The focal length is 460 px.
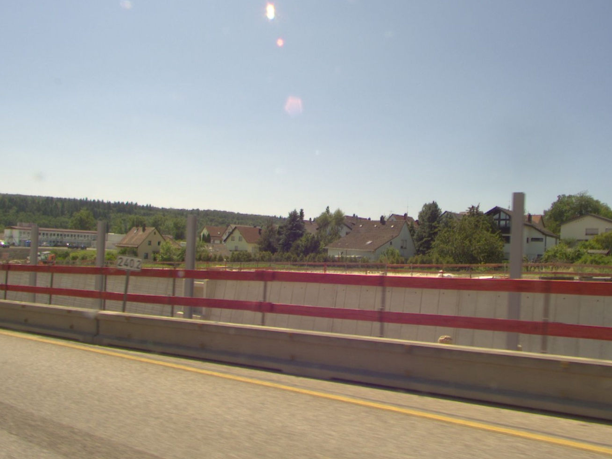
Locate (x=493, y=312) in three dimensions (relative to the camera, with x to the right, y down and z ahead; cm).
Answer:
(1256, 534, 3001)

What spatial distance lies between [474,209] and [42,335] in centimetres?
7173

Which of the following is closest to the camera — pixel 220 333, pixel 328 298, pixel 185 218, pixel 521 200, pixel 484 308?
pixel 521 200

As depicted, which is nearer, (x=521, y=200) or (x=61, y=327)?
(x=61, y=327)

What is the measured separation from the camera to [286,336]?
38.2 metres

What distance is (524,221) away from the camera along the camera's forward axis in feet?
31.1

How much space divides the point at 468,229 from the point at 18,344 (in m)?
60.3

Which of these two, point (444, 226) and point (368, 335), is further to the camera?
point (444, 226)

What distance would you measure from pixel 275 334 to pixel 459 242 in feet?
103

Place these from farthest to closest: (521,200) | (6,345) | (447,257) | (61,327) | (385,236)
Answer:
(385,236) → (447,257) → (521,200) → (61,327) → (6,345)

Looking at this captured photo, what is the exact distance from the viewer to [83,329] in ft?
25.5

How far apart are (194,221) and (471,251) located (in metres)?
51.3

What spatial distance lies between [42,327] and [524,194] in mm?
9709

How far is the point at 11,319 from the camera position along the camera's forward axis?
912 cm

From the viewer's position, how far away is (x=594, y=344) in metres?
26.4

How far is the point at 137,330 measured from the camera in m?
7.07

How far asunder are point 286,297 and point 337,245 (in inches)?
1390

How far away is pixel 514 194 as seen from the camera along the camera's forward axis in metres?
9.52

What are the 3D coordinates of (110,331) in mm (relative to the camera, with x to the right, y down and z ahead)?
(-3105, 1570, 7399)

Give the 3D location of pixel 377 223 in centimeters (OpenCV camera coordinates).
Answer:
(1234, -89, 7845)

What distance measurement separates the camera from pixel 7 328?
29.6ft

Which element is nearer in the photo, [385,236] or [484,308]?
[484,308]

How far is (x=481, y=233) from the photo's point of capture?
62.1 metres
